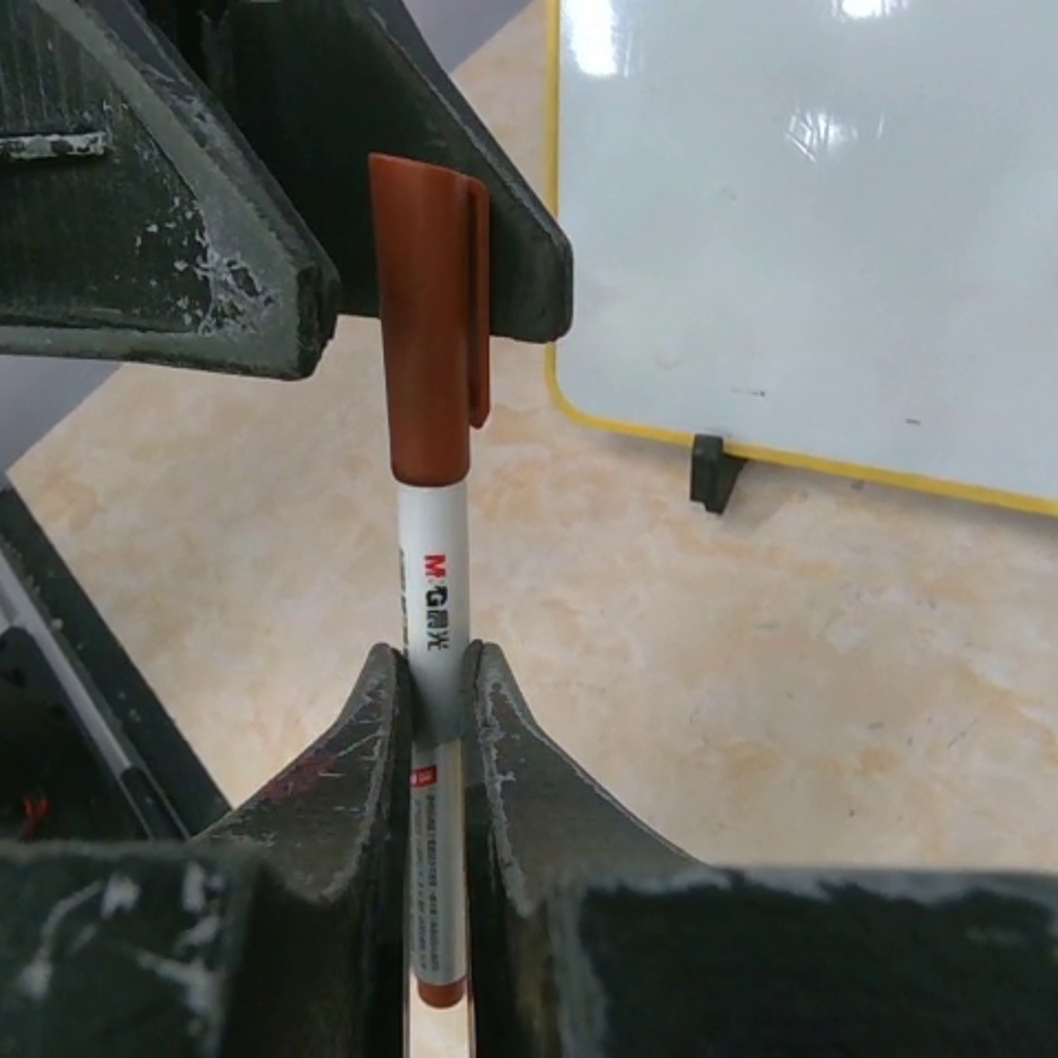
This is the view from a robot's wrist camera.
What's the minimum gripper opening that fits around the brown cap at pixel (428, 199)?
around 1.4cm
Which is farther from the spot the photo was taken from, the brown cap at pixel (428, 199) or the whiteboard at pixel (988, 236)?
the whiteboard
